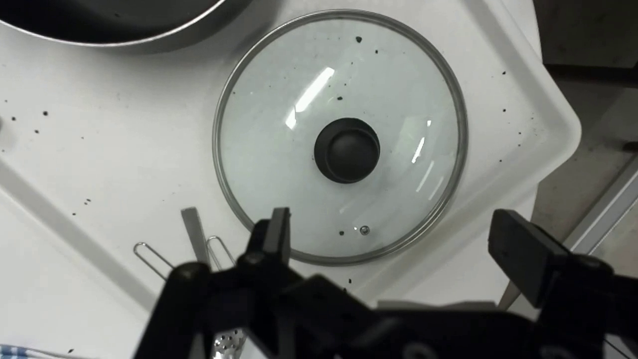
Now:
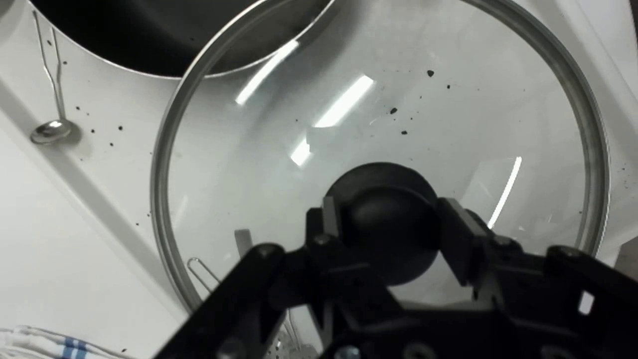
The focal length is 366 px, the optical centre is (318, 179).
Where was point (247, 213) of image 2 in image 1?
[193, 191]
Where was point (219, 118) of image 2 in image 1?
[153, 96]
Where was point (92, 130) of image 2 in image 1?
[13, 118]
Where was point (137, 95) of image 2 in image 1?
[61, 77]
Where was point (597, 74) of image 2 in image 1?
[502, 32]
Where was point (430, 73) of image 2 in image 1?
[359, 39]
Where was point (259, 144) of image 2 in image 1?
[199, 120]
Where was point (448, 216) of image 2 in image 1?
on the gripper
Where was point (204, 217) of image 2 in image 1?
[147, 200]
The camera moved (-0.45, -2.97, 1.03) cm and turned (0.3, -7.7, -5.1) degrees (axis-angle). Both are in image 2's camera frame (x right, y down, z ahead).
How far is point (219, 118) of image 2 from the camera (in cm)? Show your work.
Same point in image 1: (153, 96)
Lens distortion: small
With the camera's turn undone = (153, 96) rotated by (-0.3, 7.7, 5.1) degrees = (217, 90)
Shift in y = 90 - 118 = -28 px
Pixels from centre = 90 - 179 = -89 px
Depth = (focal length * move down - pixels from centre * move ahead) / shift = (366 * (-2.97) - (-89) * 1.03) / (-28) = (-1087.02 - (-91.67)) / (-28) = -995.35 / (-28) = 35.5 cm
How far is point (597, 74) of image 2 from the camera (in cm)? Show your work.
Same point in image 1: (502, 32)
Lens distortion: small
With the camera's turn undone = (502, 32) rotated by (-0.3, 7.7, 5.1) degrees = (582, 42)
Shift in y = 42 - 74 = -32 px
Pixels from centre = 42 - 179 = -137 px
Depth = (focal length * move down - pixels from centre * move ahead) / shift = (366 * (-2.97) - (-137) * 1.03) / (-32) = (-1087.02 - (-141.11)) / (-32) = -945.91 / (-32) = 29.6 cm
